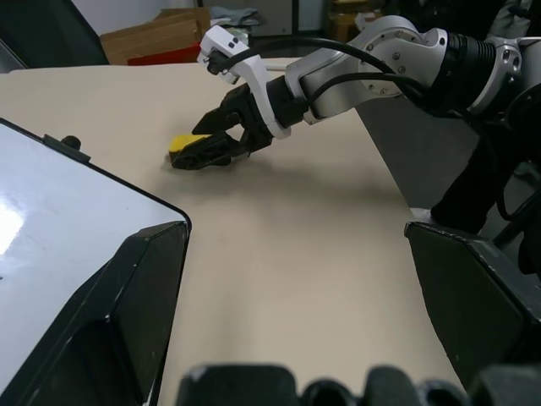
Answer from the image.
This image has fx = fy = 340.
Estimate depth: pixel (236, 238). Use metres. Pixel (236, 238) sits about 0.294m away.
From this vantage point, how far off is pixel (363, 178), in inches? Roughly 13.9in from the viewpoint.
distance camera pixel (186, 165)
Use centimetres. 35.3cm or so.
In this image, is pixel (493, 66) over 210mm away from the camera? yep
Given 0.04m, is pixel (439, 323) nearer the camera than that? nope
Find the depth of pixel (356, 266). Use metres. Its depth is about 0.268m.
